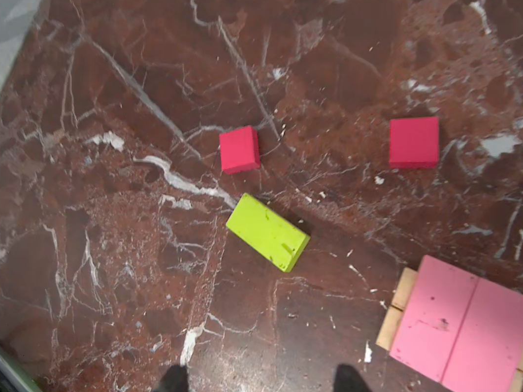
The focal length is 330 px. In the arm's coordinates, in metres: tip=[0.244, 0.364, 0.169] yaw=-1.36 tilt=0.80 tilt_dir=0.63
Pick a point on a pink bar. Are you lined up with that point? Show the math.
Pink bar: at (500, 316)
Going straight down, the gripper lands at: (339, 319)
Gap right in the picture ≈ 0.091 m
Gap up in the picture ≈ 0.007 m
Picture right, in the arm's axes = (cos(yaw), sin(yaw)) = (cos(-1.36), sin(-1.36)) = (0.209, -0.978)
Picture up, in the arm's axes = (-sin(yaw), cos(yaw)) = (0.978, 0.209)
Move = gap right × picture right + gap up × picture up = 0.091 × (0.209, -0.978) + 0.007 × (0.978, 0.209) = (0.026, -0.088) m
Goal = tip + move = (0.244, 0.364) + (0.026, -0.088) = (0.270, 0.276) m
Distance to move = √(0.026² + (-0.088)²) = 0.092 m
Lined up (within 0.02 m)? 0.092 ≥ 0.02, so no
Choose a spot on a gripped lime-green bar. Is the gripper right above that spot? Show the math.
Gripped lime-green bar: at (260, 228)
Going straight down, the gripper lands at: (339, 319)
Gap right in the picture ≈ -0.053 m
Gap up in the picture ≈ 0.062 m
Picture right, in the arm's axes = (cos(yaw), sin(yaw)) = (cos(-1.36), sin(-1.36)) = (0.209, -0.978)
Picture up, in the arm's axes = (-sin(yaw), cos(yaw)) = (0.978, 0.209)
Move = gap right × picture right + gap up × picture up = -0.053 × (0.209, -0.978) + 0.062 × (0.978, 0.209) = (0.050, 0.065) m
Goal = tip + move = (0.244, 0.364) + (0.050, 0.065) = (0.294, 0.429) m
Distance to move = √(0.050² + 0.065²) = 0.082 m
Lined up (within 0.02 m)? 0.082 ≥ 0.02, so no
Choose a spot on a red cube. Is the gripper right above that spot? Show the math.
Red cube: at (237, 142)
Going straight down, the gripper lands at: (339, 319)
Gap right in the picture ≈ -0.072 m
Gap up in the picture ≈ 0.130 m
Picture right, in the arm's axes = (cos(yaw), sin(yaw)) = (cos(-1.36), sin(-1.36)) = (0.209, -0.978)
Picture up, in the arm's axes = (-sin(yaw), cos(yaw)) = (0.978, 0.209)
Move = gap right × picture right + gap up × picture up = -0.072 × (0.209, -0.978) + 0.130 × (0.978, 0.209) = (0.112, 0.098) m
Goal = tip + move = (0.244, 0.364) + (0.112, 0.098) = (0.356, 0.462) m
Distance to move = √(0.112² + 0.098²) = 0.149 m
Lined up (within 0.02 m)? 0.149 ≥ 0.02, so no
